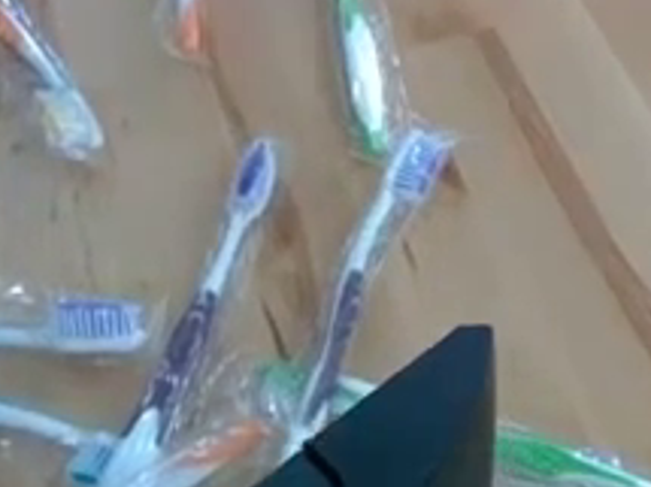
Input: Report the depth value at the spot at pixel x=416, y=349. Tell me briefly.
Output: 13.9 inches or so.
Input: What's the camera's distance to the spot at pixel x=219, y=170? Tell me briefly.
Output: I'd say 15.8 inches.
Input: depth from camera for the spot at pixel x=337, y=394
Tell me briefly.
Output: It's about 13.4 inches away.
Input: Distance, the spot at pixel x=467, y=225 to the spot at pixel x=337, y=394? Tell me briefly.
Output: The distance is about 3.3 inches.
